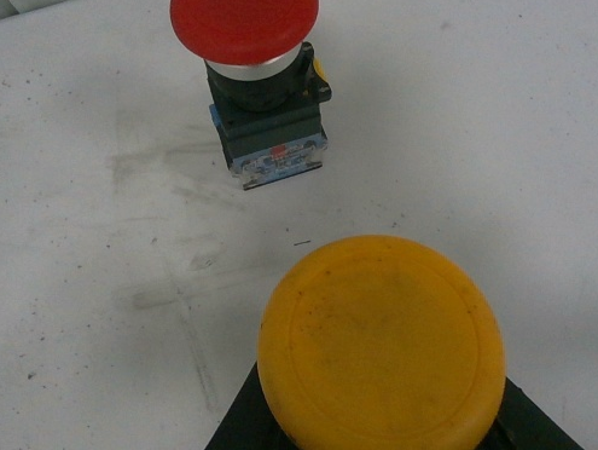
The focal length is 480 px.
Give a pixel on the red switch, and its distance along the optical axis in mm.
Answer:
(245,6), 123 mm

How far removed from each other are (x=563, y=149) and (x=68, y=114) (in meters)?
0.202

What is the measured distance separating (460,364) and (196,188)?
0.455 feet

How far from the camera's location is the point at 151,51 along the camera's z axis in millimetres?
213

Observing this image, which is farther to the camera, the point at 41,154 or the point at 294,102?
the point at 41,154

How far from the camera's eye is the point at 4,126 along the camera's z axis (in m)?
0.202

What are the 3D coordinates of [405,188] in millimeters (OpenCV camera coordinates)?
(40, -14, 182)

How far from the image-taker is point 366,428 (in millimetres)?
64

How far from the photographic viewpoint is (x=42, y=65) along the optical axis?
0.213 m

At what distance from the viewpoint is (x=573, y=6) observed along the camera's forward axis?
212 millimetres

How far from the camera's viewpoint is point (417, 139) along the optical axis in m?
0.190

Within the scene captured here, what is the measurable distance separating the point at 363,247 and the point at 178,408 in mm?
110

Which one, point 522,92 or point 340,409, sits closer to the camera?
point 340,409

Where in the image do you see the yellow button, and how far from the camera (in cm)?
(379,356), 6.8 cm

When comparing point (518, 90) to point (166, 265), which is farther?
point (518, 90)

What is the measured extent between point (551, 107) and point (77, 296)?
0.197 meters

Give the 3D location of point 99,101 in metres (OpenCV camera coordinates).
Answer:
(-0.085, -0.053, 0.205)

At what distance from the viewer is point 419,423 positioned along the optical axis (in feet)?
0.210

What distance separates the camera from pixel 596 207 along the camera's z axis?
176 mm
